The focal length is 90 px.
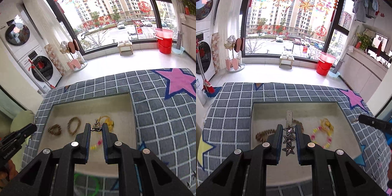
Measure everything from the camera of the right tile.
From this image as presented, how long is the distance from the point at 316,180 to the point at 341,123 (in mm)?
297

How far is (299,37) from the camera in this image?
1.62 m

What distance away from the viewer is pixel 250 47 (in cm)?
156.4

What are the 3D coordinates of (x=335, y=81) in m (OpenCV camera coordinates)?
(0.906, -0.361, 1.853)

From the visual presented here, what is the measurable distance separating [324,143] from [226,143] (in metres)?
0.26

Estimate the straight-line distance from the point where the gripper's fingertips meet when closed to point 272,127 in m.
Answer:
0.12

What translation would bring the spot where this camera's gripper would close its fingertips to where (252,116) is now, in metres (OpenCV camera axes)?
(-0.101, 0.006, 0.097)

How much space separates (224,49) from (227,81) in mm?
637

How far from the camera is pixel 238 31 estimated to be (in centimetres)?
113.5

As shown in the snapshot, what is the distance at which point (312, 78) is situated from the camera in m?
1.70

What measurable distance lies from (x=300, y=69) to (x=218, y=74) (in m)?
1.64

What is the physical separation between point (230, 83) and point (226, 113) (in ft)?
0.53

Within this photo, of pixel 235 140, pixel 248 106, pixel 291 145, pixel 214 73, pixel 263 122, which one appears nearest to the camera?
pixel 291 145

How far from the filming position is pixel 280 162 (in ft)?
0.55

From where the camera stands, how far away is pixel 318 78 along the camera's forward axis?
5.729 feet

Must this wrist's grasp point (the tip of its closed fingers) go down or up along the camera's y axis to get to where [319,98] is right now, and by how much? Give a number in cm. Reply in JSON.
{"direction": "up", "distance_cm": 4.0}

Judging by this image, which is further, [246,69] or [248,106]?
[246,69]

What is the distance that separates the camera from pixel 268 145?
0.236 ft

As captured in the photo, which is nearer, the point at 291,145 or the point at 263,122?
the point at 291,145

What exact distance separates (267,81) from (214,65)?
1.08 meters

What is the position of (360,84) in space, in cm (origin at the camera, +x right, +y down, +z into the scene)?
(128.2, -27.7, 144.4)

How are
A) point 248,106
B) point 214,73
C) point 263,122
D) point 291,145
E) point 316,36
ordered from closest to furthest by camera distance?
point 291,145
point 263,122
point 248,106
point 214,73
point 316,36

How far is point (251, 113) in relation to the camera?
0.21 metres

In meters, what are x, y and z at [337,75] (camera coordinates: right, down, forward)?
(1.022, -0.538, 1.949)

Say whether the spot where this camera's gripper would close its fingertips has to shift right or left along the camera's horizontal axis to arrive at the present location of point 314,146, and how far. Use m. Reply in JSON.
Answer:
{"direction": "right", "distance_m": 0.025}

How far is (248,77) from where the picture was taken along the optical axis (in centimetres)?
131.2

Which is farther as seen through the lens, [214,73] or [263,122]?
[214,73]
